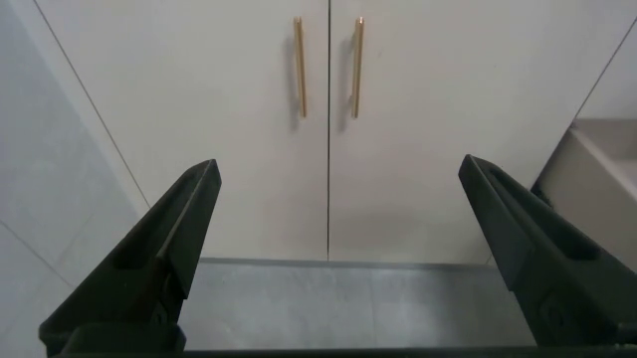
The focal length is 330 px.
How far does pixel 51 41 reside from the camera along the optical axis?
457 mm

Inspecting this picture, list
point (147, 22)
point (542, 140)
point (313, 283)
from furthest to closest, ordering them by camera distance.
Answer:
point (313, 283), point (542, 140), point (147, 22)

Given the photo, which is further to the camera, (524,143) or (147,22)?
(524,143)

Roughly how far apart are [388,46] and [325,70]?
0.09 metres

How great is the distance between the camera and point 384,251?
0.77 meters

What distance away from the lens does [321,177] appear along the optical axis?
2.003ft

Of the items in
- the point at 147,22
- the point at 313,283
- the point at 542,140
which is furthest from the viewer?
the point at 313,283

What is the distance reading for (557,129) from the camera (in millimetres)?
505

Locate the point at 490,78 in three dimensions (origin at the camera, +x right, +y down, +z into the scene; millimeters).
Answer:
(249, -154, 456)

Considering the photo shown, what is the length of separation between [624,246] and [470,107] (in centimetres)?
27.2

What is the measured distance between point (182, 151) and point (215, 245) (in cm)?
28.5

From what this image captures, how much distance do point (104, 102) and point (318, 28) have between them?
0.37m

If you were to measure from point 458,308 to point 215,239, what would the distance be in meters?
0.63

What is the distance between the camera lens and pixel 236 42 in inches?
17.40

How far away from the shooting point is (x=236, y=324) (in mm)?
812

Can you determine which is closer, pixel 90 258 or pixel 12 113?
pixel 12 113

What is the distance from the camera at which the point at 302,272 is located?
35.73 inches

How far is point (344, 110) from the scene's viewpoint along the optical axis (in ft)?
1.67

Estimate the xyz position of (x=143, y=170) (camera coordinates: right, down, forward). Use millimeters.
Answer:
(-337, -28, 622)

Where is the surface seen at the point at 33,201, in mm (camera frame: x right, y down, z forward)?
(-422, 24, 471)

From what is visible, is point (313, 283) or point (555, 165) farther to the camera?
point (313, 283)

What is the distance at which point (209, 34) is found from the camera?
43.7 cm

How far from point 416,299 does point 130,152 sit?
0.74 meters
